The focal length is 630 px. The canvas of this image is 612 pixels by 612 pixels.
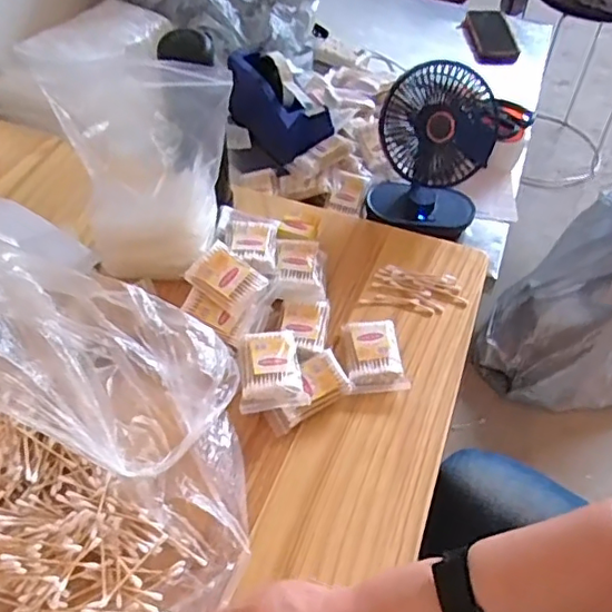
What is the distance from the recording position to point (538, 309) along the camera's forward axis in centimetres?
119.5

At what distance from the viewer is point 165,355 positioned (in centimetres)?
56.9

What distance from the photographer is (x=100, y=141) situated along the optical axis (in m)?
0.642

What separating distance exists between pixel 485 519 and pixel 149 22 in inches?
36.67

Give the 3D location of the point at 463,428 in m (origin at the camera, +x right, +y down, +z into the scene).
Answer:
(0.303, 0.237, 1.175)

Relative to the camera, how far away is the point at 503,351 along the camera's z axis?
1.244 meters

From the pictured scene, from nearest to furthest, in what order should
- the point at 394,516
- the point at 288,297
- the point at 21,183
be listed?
the point at 394,516 → the point at 288,297 → the point at 21,183

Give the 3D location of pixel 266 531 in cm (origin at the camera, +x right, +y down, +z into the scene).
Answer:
(-3.5, 19.7, 53.7)

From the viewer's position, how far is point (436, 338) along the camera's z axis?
0.697m

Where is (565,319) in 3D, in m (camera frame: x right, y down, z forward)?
(0.498, 0.027, 1.174)

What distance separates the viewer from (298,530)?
1.786 feet

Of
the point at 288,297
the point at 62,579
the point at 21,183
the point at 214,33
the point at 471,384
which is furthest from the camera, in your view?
the point at 471,384

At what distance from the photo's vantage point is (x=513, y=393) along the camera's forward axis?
1230 mm

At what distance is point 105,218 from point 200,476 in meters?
0.299

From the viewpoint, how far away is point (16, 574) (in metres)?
0.481

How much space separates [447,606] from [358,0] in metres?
1.375

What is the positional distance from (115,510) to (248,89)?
0.689 m

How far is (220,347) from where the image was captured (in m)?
0.595

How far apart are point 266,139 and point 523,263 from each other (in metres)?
0.795

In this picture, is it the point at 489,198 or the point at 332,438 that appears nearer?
the point at 332,438

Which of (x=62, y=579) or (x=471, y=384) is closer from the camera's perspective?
(x=62, y=579)

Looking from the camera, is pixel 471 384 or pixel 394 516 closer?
pixel 394 516

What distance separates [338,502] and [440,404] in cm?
15.2
